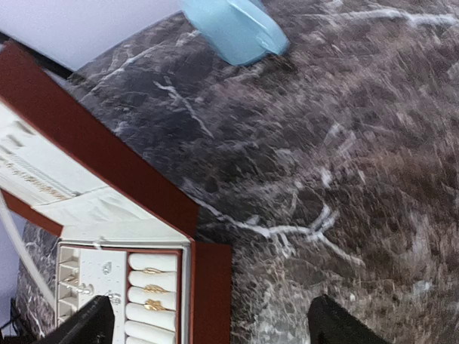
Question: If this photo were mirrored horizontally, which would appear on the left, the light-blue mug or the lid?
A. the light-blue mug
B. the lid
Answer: A

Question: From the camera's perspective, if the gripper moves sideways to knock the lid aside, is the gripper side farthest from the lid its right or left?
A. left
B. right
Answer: B

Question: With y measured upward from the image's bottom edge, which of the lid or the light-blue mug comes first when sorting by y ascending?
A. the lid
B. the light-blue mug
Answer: A

